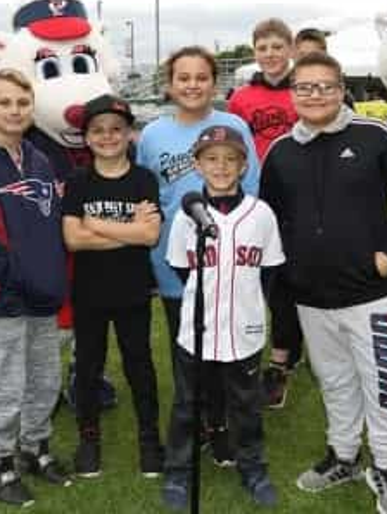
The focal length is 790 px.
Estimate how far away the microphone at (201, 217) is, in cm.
219.5
